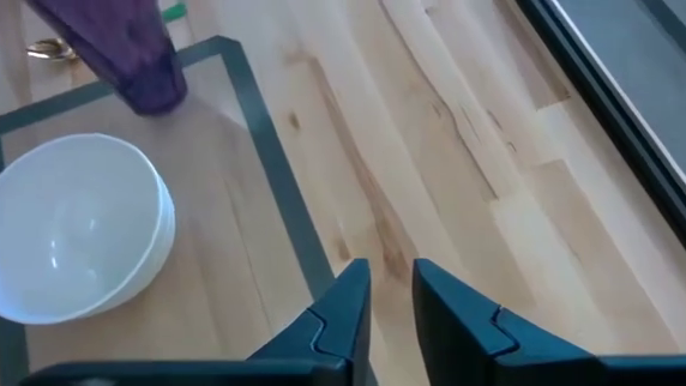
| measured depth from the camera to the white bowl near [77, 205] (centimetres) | 34.0 |
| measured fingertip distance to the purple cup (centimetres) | 30.3 |
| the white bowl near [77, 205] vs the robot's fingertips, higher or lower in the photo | higher |
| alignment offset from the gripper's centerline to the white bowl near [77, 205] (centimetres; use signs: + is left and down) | (+26.1, +5.7) |
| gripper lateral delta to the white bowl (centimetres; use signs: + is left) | +26.1 |
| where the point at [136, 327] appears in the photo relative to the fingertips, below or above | below |
